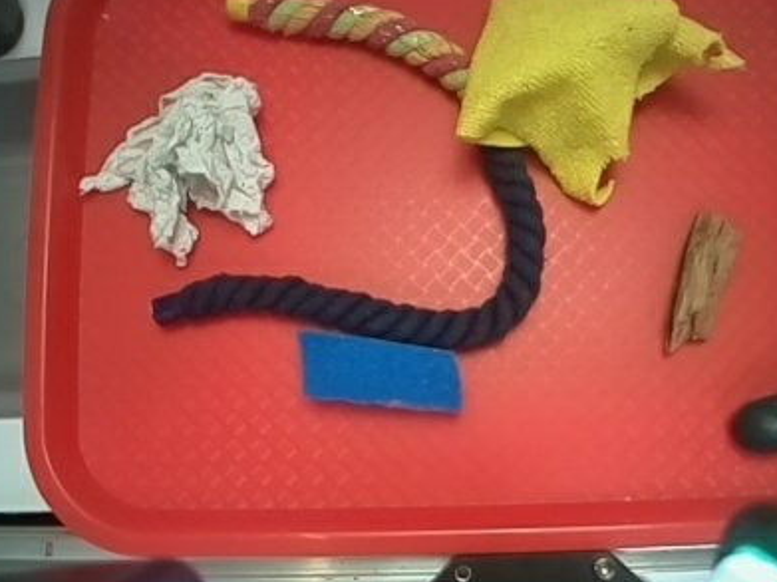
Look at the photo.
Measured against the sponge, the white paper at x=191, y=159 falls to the left in the image.
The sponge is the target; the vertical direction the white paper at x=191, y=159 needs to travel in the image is down.
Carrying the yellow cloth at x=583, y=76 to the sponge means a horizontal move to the left in the frame.
